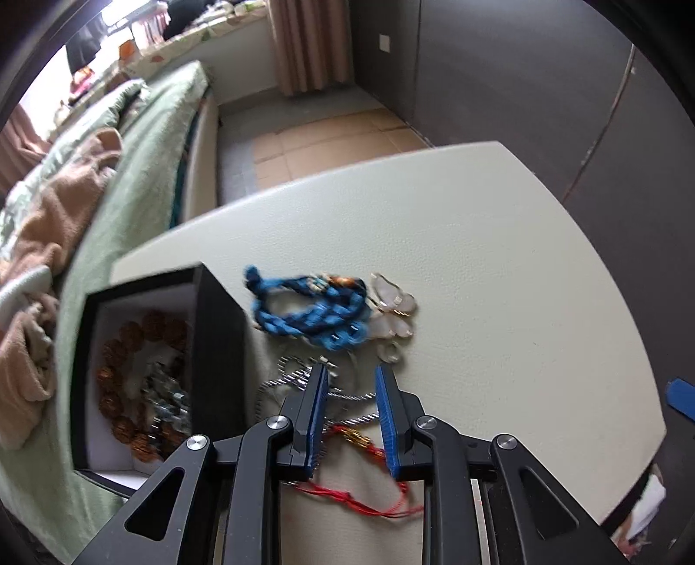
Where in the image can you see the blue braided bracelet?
[312, 313]

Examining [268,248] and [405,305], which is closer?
[405,305]

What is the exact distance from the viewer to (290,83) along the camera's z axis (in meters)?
1.051

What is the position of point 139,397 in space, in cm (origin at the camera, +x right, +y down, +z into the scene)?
(-13.8, 6.3, 12.6)

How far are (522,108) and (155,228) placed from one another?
0.813 metres

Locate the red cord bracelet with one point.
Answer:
(369, 500)

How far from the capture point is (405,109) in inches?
36.71

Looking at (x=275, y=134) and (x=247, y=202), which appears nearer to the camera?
(x=247, y=202)

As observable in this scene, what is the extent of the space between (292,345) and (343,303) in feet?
0.131

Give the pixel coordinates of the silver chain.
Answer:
[287, 382]

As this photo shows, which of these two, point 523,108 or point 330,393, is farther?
point 523,108

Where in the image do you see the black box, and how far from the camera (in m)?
(216, 347), 0.117 m

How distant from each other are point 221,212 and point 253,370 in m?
0.142

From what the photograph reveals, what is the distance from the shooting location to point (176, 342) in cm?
14.2

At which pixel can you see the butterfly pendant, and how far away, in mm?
[390, 308], 156 mm

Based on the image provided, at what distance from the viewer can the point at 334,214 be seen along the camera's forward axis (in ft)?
0.636

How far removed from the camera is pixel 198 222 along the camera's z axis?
0.203m

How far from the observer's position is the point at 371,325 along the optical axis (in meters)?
0.150

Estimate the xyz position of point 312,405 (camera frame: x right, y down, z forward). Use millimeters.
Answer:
(-13, 36, 87)

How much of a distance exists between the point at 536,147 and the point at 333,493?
74.9 cm

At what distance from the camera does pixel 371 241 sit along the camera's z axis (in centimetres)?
18.1

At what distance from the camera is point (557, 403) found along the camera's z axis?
0.405ft
